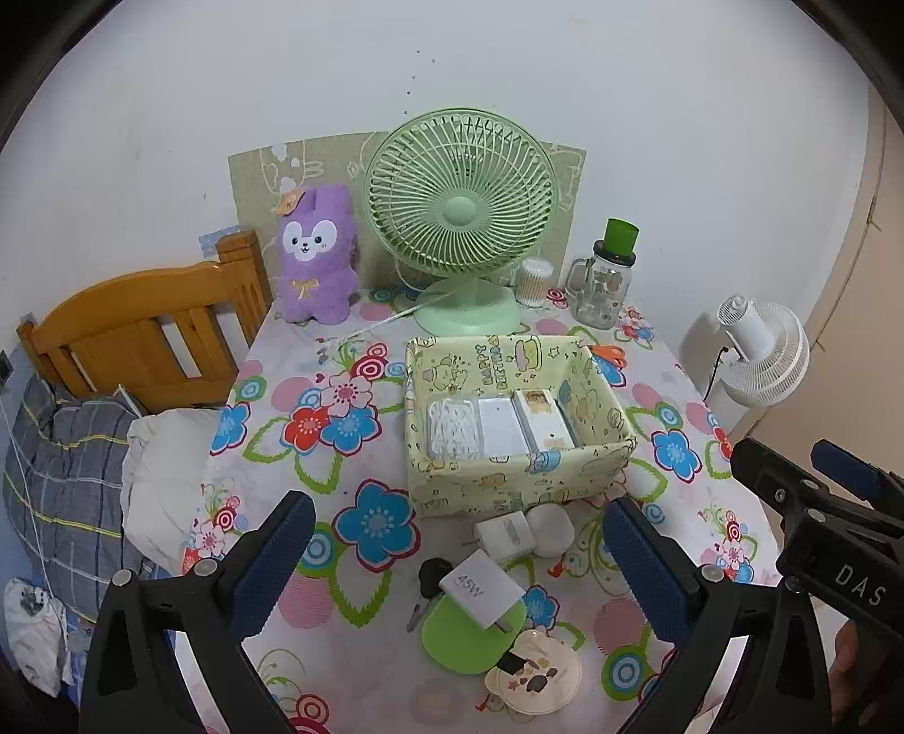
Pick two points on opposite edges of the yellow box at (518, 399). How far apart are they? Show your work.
Real size ~ 18.3 cm
Opposite edges: (516, 335), (524, 508)
Apparent size = sqrt((524 - 516)**2 + (508 - 335)**2) = 173 px
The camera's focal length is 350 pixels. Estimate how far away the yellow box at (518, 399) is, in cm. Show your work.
Depth = focal length * real size / apparent size = 350 * 18.3 / 173 = 37.0 cm
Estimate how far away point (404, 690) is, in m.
0.21
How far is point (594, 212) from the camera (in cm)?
55.7
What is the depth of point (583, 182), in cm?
51.1
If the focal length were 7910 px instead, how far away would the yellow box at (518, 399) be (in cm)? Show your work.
Depth = focal length * real size / apparent size = 7910 * 18.3 / 173 = 836.7 cm
